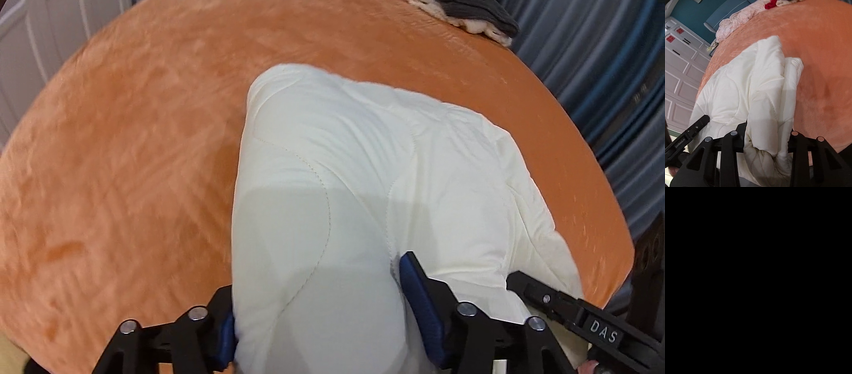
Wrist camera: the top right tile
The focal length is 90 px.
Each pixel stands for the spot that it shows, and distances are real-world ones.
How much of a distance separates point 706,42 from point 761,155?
2.443 metres

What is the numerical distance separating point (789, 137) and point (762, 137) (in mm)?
27

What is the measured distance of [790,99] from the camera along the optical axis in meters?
0.091

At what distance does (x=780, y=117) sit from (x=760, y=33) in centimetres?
49.9

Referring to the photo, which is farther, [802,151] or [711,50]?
[711,50]

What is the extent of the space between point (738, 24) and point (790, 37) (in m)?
1.140

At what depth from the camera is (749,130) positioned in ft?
0.257

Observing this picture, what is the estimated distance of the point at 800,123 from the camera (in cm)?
15.0

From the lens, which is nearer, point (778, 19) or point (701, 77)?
point (778, 19)

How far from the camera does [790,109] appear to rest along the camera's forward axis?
87mm

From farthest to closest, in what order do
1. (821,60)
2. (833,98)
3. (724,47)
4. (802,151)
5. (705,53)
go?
(705,53)
(724,47)
(821,60)
(833,98)
(802,151)

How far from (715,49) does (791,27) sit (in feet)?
6.019

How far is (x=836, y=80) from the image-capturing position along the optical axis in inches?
5.07

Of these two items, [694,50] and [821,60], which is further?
[694,50]

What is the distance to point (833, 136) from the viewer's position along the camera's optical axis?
9.8 cm

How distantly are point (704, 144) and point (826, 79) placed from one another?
22.2cm

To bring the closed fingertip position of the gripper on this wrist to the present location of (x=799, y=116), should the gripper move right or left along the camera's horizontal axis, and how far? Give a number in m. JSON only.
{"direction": "right", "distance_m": 0.072}

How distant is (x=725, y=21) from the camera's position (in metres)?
1.037

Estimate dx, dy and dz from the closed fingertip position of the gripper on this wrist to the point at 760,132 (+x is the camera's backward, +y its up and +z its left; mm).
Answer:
(60, 4, 7)

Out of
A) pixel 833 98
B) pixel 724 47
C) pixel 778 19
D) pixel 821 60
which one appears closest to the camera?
pixel 833 98

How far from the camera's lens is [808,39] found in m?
0.213

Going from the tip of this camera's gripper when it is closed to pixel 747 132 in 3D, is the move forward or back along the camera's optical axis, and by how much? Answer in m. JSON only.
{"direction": "back", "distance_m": 0.050}

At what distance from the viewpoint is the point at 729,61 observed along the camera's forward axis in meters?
0.505

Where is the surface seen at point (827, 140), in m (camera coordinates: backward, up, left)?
(-0.102, -0.082, -0.119)

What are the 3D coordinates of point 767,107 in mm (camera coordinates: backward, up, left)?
(-81, -13, -8)

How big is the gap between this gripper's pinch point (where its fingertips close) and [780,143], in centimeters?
6.2

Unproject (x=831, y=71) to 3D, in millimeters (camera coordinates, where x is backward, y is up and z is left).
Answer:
(-141, 50, -160)
